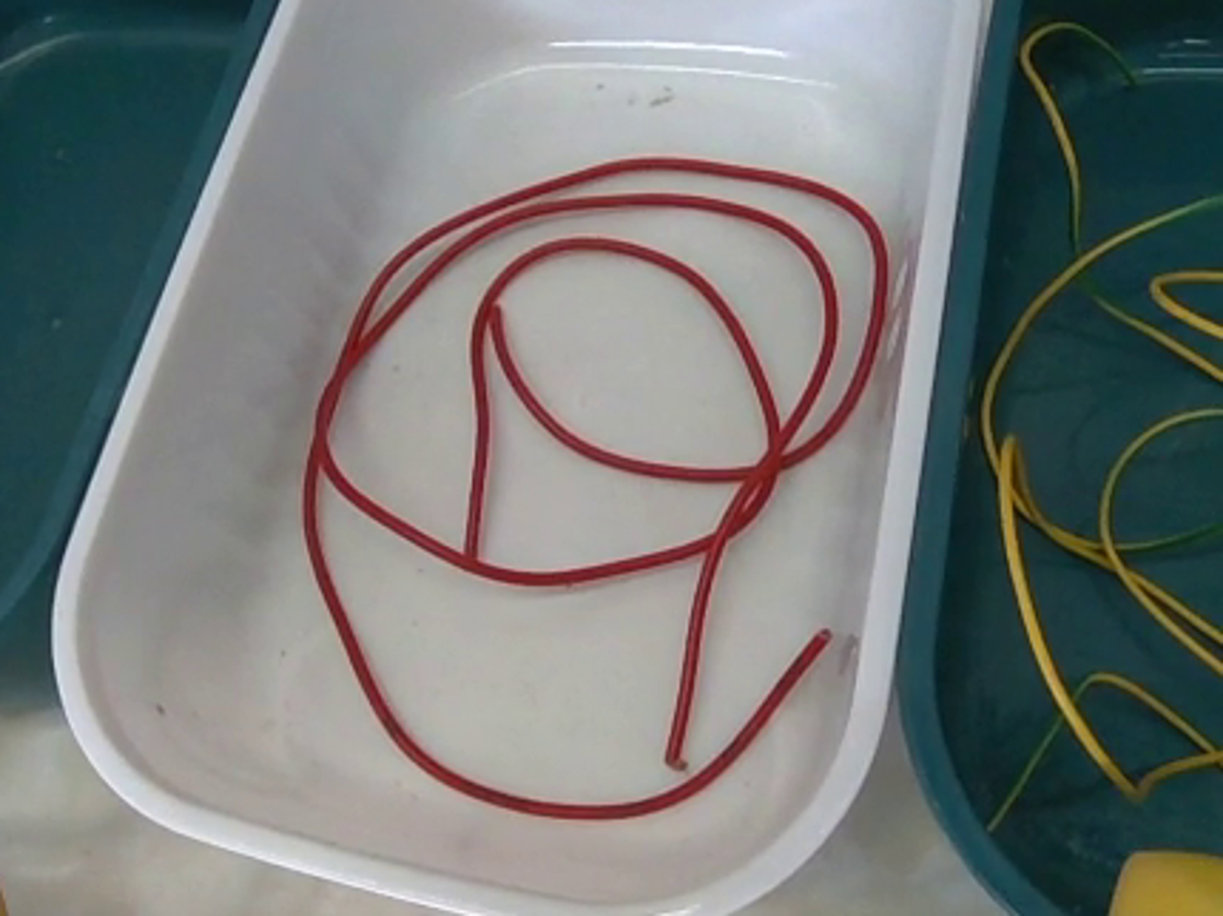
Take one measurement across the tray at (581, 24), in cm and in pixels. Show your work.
True size ≈ 16.2 cm
Opposite edges: (155, 316), (921, 424)
Size in pixels = √((921 − 155)² + (424 − 316)²) = 774 px
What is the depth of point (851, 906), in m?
0.235
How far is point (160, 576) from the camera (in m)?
0.248
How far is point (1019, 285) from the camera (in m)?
0.268
